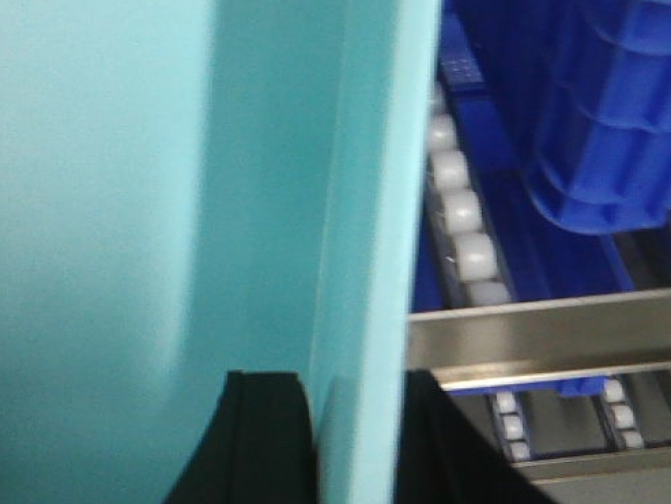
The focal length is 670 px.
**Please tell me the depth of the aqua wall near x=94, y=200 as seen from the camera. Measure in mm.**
Roughly 191 millimeters

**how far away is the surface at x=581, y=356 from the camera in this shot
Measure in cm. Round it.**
Roughly 42 centimeters

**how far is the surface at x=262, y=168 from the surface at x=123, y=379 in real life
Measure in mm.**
Roughly 73 millimeters

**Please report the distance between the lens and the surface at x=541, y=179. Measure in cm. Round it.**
Roughly 43 centimeters

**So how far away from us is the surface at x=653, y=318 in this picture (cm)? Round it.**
Roughly 41 centimeters

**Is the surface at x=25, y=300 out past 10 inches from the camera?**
No

